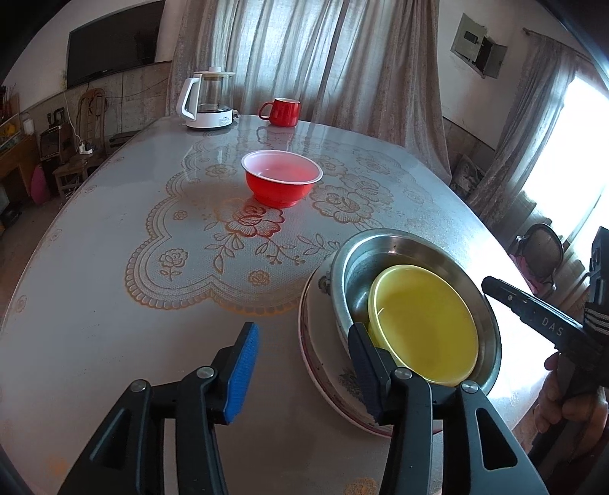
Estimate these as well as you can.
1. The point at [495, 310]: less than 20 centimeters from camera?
no
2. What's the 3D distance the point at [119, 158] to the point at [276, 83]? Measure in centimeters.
149.7
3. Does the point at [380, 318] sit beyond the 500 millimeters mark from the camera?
no
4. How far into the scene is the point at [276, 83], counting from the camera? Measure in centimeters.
133.1
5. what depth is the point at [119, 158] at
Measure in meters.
0.351
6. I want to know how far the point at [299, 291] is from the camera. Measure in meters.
0.233
